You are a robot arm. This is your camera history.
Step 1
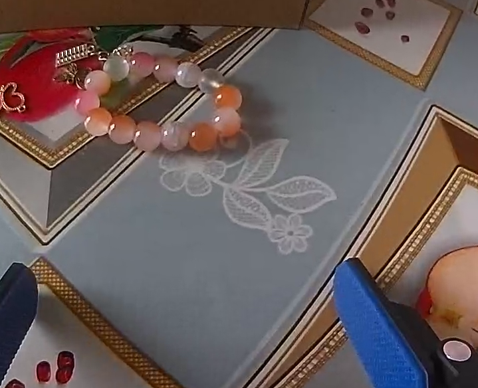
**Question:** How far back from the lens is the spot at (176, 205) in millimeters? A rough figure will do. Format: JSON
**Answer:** {"answer_mm": 129}

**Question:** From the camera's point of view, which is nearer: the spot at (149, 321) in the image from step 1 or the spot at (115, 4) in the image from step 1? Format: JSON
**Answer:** {"answer": "spot at (149, 321) in the image from step 1"}

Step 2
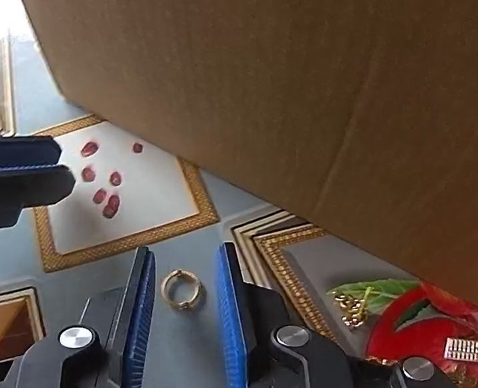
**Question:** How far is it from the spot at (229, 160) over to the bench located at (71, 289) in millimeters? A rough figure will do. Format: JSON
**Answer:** {"answer_mm": 72}

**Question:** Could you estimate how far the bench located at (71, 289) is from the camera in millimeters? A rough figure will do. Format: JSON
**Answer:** {"answer_mm": 131}

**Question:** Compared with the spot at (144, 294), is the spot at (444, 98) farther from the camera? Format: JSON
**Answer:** {"answer": false}

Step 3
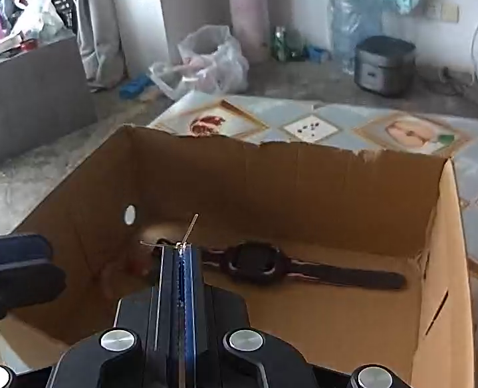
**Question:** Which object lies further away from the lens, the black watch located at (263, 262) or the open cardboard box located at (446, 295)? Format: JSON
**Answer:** {"answer": "black watch"}

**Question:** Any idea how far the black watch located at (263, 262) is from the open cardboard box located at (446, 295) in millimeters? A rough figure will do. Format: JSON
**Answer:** {"answer_mm": 164}

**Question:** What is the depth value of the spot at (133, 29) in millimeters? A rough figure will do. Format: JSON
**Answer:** {"answer_mm": 1768}

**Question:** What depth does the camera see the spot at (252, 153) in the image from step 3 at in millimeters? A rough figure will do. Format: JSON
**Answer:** {"answer_mm": 345}

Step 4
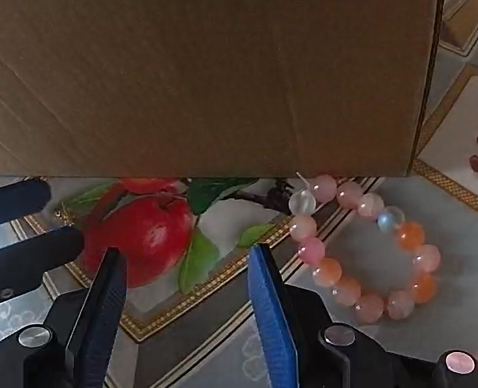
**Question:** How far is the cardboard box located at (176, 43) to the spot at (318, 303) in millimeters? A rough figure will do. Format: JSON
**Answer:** {"answer_mm": 74}

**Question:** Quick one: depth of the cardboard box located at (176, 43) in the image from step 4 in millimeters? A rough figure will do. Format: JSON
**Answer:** {"answer_mm": 99}

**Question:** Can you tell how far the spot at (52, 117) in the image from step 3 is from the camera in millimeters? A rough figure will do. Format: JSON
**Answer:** {"answer_mm": 1487}

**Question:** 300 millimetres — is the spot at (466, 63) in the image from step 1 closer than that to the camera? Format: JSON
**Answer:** {"answer": true}

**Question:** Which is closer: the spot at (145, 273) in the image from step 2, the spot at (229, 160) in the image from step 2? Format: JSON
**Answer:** {"answer": "spot at (145, 273) in the image from step 2"}

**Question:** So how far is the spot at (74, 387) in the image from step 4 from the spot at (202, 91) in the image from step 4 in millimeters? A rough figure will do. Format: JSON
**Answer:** {"answer_mm": 86}

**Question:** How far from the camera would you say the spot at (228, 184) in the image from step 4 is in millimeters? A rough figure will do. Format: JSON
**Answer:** {"answer_mm": 164}

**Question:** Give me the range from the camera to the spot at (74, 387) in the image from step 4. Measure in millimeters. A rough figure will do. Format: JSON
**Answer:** {"answer_mm": 68}

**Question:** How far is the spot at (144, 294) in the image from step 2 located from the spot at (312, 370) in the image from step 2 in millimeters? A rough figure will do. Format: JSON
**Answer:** {"answer_mm": 46}

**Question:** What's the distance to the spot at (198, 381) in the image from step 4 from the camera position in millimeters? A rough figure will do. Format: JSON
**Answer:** {"answer_mm": 128}

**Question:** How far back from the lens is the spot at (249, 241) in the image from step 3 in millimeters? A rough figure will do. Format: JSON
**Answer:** {"answer_mm": 393}

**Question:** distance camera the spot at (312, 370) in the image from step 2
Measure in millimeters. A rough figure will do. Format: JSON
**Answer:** {"answer_mm": 71}

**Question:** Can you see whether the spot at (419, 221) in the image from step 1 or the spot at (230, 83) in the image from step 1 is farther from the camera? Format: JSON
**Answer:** {"answer": "spot at (230, 83) in the image from step 1"}

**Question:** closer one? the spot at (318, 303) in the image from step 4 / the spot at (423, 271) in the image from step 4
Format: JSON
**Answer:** {"answer": "spot at (318, 303) in the image from step 4"}

